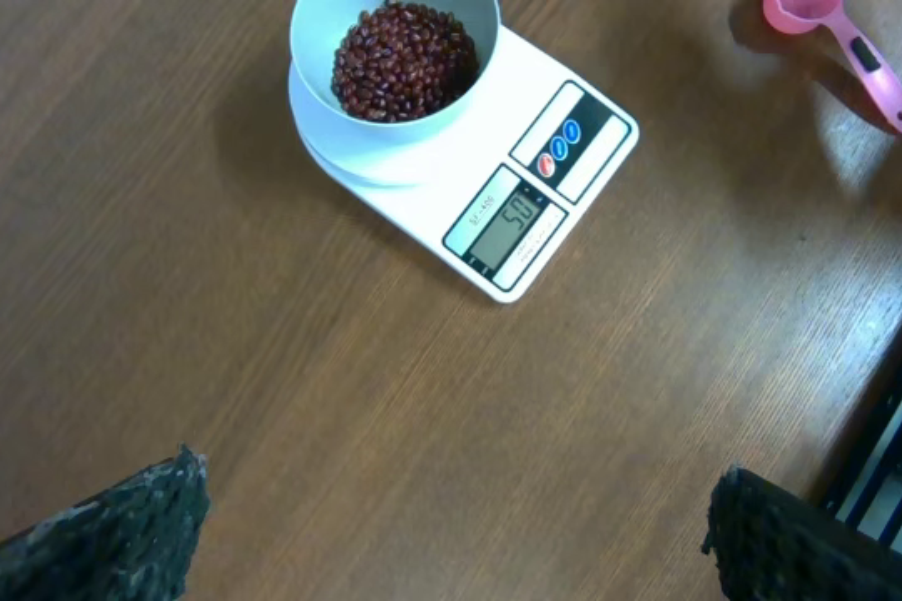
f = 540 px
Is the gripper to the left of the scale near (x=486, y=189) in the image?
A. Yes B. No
A
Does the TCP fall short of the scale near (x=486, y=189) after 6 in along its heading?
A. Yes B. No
A
